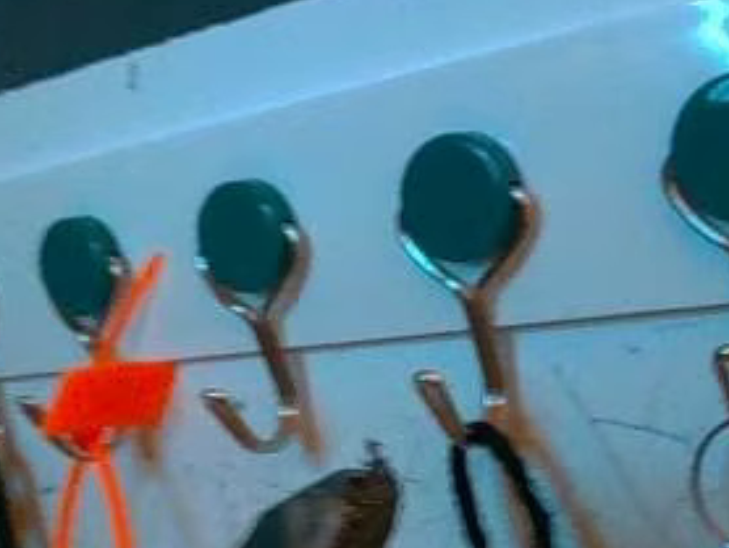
Input: Is the surface at (116,93) in excess of 500 millimetres from the lens? Yes or no?
Output: No
Input: Is the surface at (698,489) in excess of 80 millimetres from the lens? Yes or no?
Output: Yes
Input: Is the surface at (659,224) in excess of 200 millimetres from the lens? Yes or no?
Output: No
Input: Is the surface at (129,302) in excess of 280 millimetres from the lens? Yes or no?
Output: No
Input: Is the surface at (604,318) in excess of 300 millimetres from the lens? Yes or no?
Output: No
